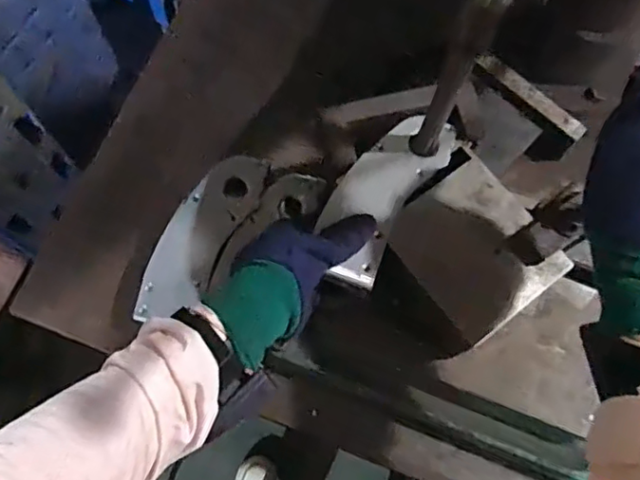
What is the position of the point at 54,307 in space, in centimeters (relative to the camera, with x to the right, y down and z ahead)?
(-27.3, 7.0, 61.5)

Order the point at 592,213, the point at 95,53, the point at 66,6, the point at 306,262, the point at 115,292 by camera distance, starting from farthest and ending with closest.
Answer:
the point at 95,53
the point at 66,6
the point at 115,292
the point at 306,262
the point at 592,213

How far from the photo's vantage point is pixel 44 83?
939 mm

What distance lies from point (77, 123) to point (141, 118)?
438 mm

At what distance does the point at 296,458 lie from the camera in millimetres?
1250

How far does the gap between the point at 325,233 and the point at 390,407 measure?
204 millimetres

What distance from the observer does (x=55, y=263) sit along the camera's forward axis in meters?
0.627

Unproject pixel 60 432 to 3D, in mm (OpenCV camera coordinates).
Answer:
(-154, 114, 356)

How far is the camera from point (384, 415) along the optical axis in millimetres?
593

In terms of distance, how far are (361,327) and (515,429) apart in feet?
0.557

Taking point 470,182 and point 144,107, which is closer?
point 470,182

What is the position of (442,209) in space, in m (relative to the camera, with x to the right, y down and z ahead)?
(0.105, -0.026, 0.512)

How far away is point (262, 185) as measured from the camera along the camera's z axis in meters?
0.579

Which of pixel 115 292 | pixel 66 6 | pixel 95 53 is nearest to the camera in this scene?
pixel 115 292

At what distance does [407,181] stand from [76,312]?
1.204ft

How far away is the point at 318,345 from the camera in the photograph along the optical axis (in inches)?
22.73

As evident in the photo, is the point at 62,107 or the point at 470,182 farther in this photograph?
the point at 62,107

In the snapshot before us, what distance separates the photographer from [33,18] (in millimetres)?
867

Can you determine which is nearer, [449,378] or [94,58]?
[449,378]

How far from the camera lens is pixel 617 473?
1.088 ft

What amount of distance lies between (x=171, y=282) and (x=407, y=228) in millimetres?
229

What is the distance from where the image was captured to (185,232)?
57.2cm

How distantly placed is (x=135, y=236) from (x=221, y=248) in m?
0.136
